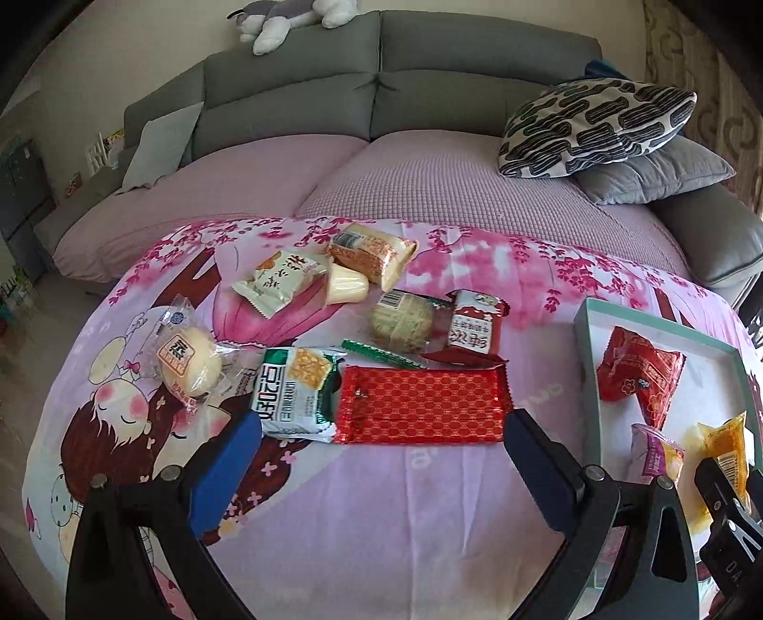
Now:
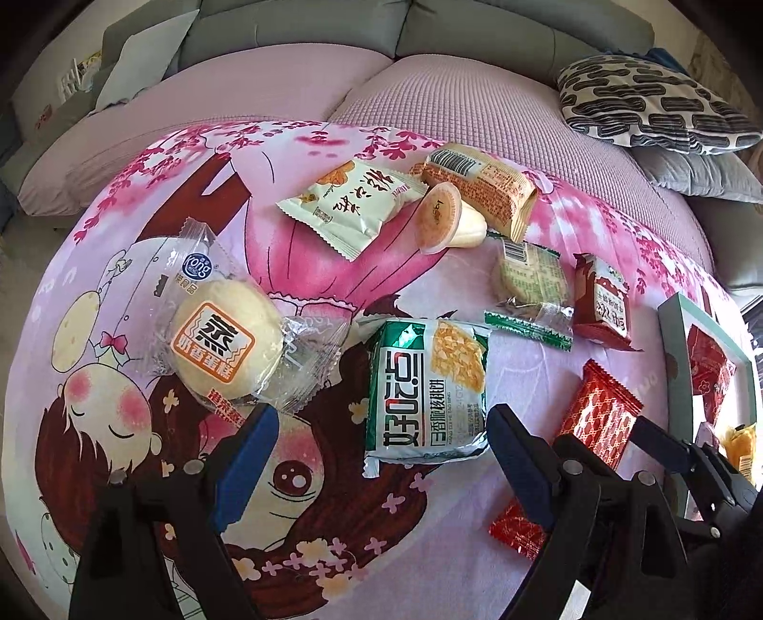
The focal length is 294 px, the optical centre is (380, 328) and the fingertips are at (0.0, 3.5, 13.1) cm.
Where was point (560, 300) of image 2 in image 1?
[413, 333]
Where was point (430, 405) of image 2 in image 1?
[284, 396]
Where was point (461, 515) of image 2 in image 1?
[317, 482]
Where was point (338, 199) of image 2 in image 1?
[267, 279]
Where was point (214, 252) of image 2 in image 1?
[186, 312]
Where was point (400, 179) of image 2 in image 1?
[314, 259]
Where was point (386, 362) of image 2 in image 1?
[262, 371]
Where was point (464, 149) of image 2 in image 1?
[357, 228]
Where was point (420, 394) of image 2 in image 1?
[279, 390]
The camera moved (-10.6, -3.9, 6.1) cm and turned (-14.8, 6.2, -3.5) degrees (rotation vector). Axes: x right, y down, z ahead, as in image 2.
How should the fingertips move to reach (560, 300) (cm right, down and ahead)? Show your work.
Match in image 1: (413, 333)
Lens distortion: too large to triangulate
Depth: about 15.6 cm
Right of the camera: about 11.1 cm
Down from the camera: about -1.7 cm
From the fingertips = (right, down, depth) - fingertips = (11.1, -1.7, 15.6) - (0.0, 3.5, 13.1) = (11.1, -5.2, 2.5) cm
Between the fingers? no
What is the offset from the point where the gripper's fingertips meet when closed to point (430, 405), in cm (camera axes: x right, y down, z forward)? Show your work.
Match in image 1: (284, 396)
Lens distortion: small
Without the rotation = (284, 396) rotated by (14.8, -6.2, 3.5) degrees = (248, 313)
Disparity in x = 248 - 430 = -182 px
Pixels from centre = 248 - 380 = -132 px
Depth = (focal length * move right - pixels from centre * move ahead) / disparity = (294 * (-10.6) - (-132) * 6.1) / (-182) = (-3116.4 - (-805.2)) / (-182) = -2311.2 / (-182) = 12.7 cm
Right of the camera = (x - centre x) * depth / focal length = (430 - 380) * 12.7 / 294 = 2.2 cm
Down from the camera = (y - centre y) * depth / focal length = (405 - 328) * 12.7 / 294 = 3.3 cm
From the fingertips = (right, down, depth) - fingertips = (2.2, 3.3, 12.7) - (0.0, 3.5, 13.1) = (2.2, -0.2, -0.4) cm
Between the fingers? maybe
